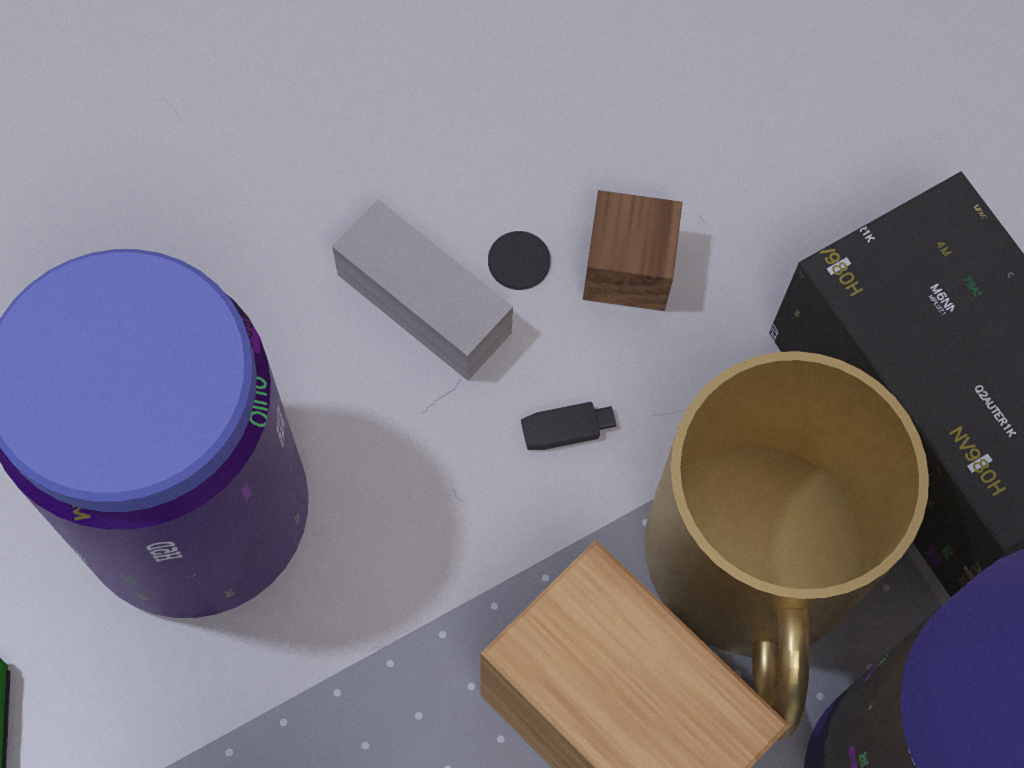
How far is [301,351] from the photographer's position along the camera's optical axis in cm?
66.3

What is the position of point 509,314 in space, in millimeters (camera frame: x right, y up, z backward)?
(-1, 26, -645)

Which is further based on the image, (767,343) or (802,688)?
(767,343)

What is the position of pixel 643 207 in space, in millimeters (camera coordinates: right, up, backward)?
(49, 66, -651)

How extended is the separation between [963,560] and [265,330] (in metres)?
0.271

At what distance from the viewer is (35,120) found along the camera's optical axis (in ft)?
2.279

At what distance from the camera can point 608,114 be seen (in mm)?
700

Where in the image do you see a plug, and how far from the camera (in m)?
(566, 426), 0.648 m

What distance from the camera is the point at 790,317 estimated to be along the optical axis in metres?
0.638

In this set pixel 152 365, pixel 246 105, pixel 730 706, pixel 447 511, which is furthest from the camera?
pixel 246 105

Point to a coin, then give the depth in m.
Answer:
(519, 260), 0.675 m

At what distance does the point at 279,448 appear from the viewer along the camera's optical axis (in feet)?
1.807

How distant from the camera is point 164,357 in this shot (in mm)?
504

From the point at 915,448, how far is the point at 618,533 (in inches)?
5.07

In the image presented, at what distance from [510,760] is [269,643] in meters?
0.096

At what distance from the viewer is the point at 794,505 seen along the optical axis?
64.1 centimetres

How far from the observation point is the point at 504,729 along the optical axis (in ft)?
2.019

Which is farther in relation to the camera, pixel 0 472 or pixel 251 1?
pixel 251 1

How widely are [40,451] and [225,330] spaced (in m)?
0.063
